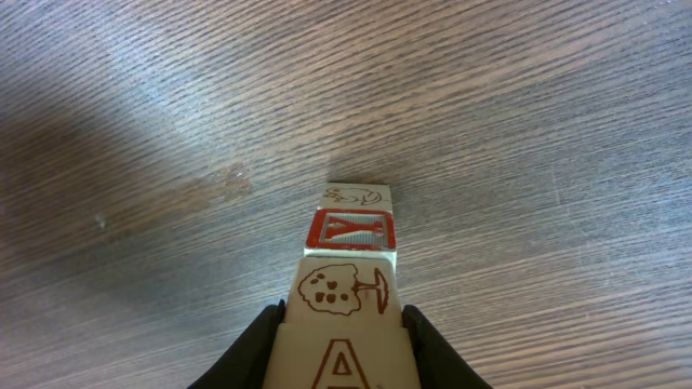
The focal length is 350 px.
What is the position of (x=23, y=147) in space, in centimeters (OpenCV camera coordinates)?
(-15.8, -2.3, 17.2)

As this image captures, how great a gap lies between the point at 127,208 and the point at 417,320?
0.165 meters

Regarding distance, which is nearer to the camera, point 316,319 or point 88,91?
point 316,319

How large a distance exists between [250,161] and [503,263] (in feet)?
0.444

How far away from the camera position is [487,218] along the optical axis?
0.168 meters

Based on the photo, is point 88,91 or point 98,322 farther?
point 98,322

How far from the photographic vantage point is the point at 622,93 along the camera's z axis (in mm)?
142

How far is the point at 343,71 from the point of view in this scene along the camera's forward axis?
147 millimetres

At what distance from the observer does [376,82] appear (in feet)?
0.485

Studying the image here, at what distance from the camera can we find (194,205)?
0.177m

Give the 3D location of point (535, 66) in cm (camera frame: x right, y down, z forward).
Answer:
(7.8, -5.2, 14.1)

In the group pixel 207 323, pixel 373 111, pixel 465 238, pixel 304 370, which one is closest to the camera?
pixel 304 370

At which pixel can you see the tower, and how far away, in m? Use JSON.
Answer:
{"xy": [351, 229], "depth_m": 0.123}

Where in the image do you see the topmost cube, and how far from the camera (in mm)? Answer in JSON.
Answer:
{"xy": [341, 362], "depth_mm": 70}

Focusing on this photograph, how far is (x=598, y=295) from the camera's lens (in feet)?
0.591

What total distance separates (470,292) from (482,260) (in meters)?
0.020

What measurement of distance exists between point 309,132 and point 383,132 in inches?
1.30

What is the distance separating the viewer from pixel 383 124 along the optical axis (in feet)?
0.507

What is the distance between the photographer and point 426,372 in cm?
6.7
